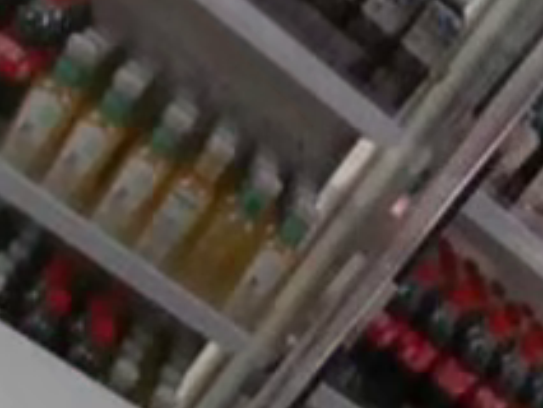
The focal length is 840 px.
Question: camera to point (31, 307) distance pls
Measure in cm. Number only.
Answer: 117.6

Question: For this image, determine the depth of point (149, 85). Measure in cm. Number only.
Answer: 116.9

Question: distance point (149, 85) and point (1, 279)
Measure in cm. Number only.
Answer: 33.7

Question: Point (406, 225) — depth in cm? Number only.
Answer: 104.7

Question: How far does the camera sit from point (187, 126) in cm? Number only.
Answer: 114.8

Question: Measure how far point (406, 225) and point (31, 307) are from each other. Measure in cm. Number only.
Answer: 52.9

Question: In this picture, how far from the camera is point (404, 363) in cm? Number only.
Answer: 121.5

